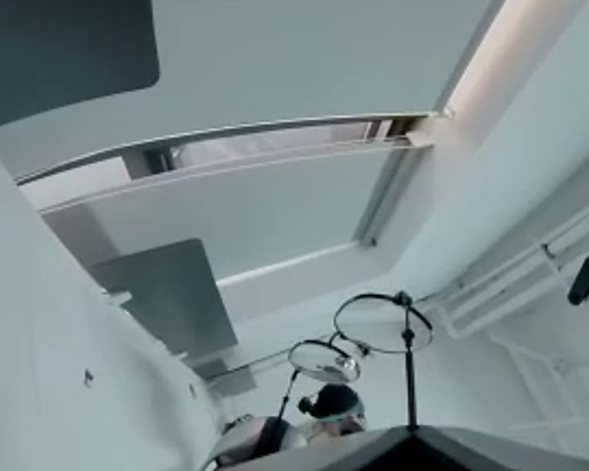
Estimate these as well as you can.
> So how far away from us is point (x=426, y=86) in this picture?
807 millimetres
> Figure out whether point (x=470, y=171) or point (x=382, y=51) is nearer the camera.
Point (x=382, y=51)
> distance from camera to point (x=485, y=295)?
2220 millimetres
